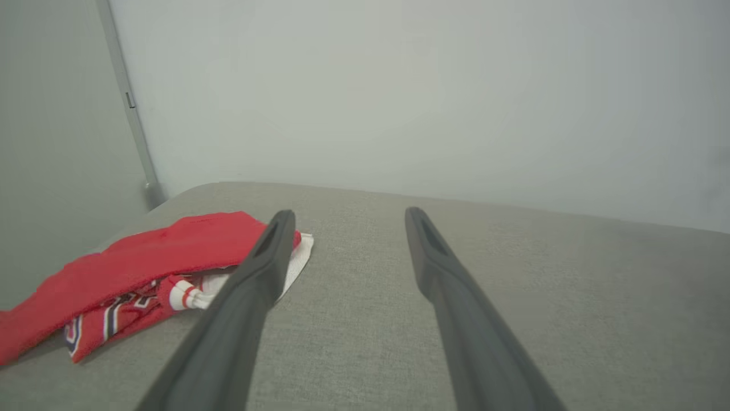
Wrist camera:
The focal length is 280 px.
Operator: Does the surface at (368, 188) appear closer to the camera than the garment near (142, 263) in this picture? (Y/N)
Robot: N
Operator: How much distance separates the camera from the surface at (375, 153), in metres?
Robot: 0.661 m
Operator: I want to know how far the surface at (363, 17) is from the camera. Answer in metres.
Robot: 0.544 m
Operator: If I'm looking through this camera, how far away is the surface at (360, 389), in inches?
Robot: 7.9 in
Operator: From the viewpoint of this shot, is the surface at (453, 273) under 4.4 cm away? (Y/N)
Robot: N
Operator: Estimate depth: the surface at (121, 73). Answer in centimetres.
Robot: 62.4 cm
